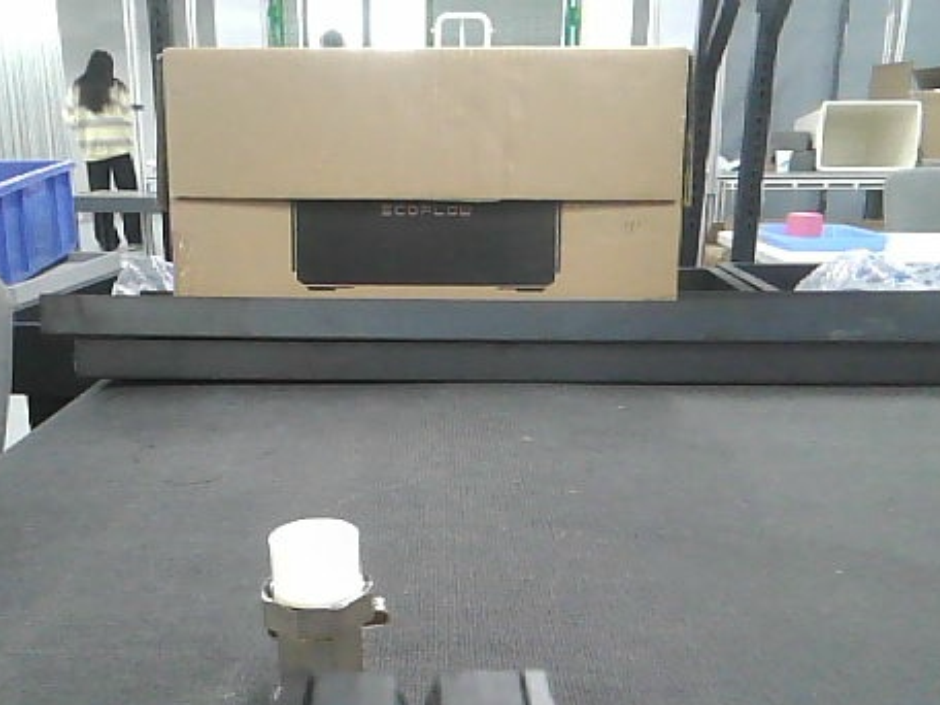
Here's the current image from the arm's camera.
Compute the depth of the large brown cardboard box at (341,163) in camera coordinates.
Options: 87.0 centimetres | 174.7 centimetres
87.0 centimetres
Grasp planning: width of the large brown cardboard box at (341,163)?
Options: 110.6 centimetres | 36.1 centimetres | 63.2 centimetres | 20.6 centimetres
20.6 centimetres
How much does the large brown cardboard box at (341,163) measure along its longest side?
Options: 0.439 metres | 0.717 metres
0.439 metres
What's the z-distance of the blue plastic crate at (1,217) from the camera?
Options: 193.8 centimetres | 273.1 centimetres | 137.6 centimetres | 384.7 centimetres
137.6 centimetres
